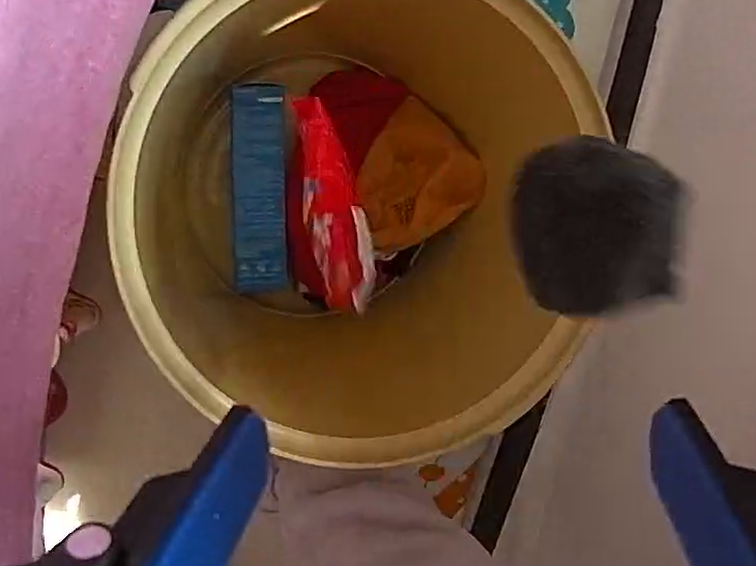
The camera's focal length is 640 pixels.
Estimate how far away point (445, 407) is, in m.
0.381
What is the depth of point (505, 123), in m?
0.443
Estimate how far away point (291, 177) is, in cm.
51.6
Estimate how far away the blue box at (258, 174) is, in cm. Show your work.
Physical span: about 17.3 cm
Edges: (256, 83), (262, 292)
Span in the image = sqrt((262 - 256)^2 + (292 - 83)^2) = 209 px
Depth = focal length * physical span / span in the image = 640 * 17.3 / 209 = 53.0 cm
